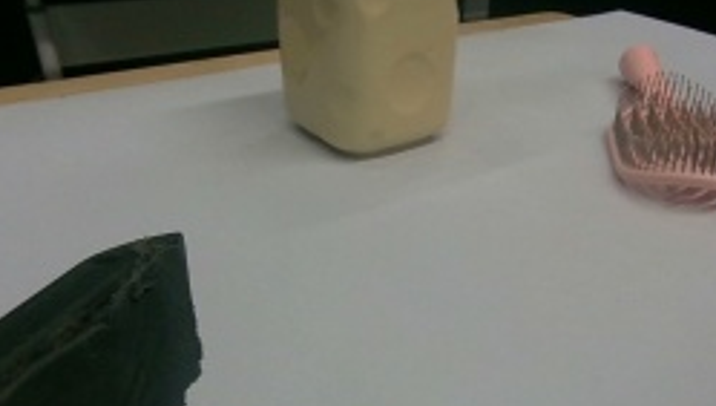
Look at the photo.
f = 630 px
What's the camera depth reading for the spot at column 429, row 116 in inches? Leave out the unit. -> 14.4
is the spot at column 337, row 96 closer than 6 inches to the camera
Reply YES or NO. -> NO
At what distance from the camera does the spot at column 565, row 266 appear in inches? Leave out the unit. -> 10.4
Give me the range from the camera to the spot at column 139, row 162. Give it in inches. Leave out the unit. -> 13.9
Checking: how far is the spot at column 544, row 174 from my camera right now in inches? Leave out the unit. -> 13.5
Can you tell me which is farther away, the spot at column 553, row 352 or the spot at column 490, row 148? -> spot at column 490, row 148
